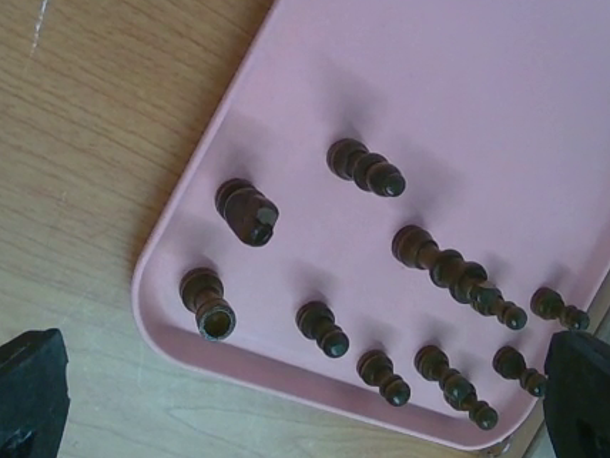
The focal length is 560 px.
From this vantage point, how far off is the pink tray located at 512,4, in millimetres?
It's roughly 245 mm from the lens.
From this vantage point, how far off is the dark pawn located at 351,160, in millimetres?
It's roughly 216 mm from the lens.
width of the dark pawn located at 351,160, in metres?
That'd be about 0.013 m.
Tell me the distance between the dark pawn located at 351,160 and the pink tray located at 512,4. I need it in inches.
I get 4.1 in.
